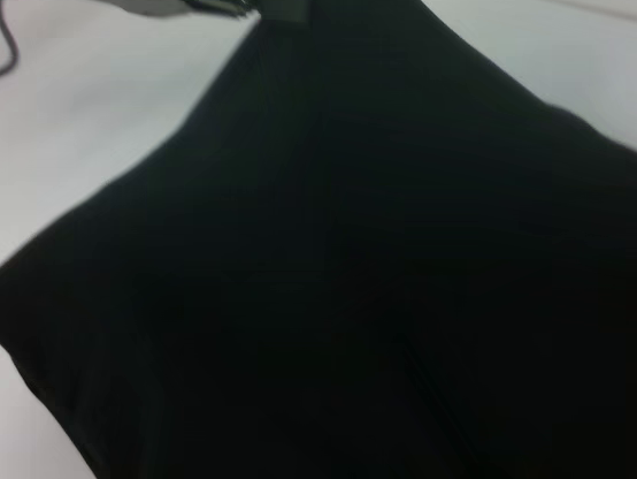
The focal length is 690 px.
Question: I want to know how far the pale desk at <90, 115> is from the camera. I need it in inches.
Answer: 17.1

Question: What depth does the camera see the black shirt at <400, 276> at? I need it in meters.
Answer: 0.280

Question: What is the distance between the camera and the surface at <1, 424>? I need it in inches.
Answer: 11.2

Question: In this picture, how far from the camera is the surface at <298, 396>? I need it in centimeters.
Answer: 25.6

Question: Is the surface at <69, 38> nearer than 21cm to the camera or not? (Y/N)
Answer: N.

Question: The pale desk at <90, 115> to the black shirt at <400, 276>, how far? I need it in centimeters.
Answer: 24.9

